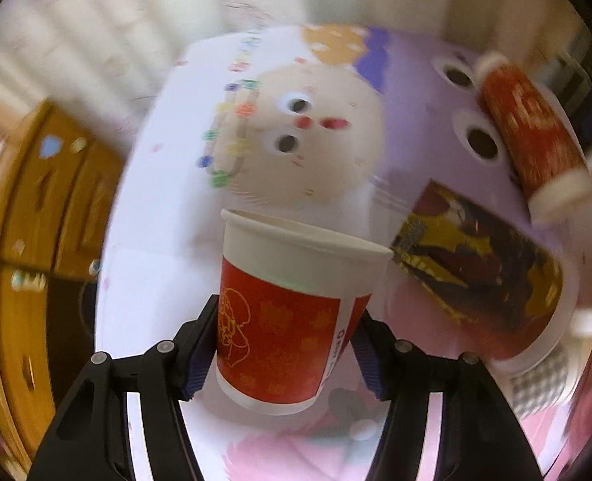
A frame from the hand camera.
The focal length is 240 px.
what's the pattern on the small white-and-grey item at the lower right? small checks
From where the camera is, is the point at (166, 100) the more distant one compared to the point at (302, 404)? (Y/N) Y
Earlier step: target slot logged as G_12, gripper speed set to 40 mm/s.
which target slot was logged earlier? The target slot was logged as G_12.
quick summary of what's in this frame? A red and white cup sits between two black gripper fingers above a cartoon-print surface, with several other patterned cups off to the right.
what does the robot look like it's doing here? It seems to be picking up or placing a cup.
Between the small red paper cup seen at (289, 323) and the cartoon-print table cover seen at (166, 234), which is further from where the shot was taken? the cartoon-print table cover
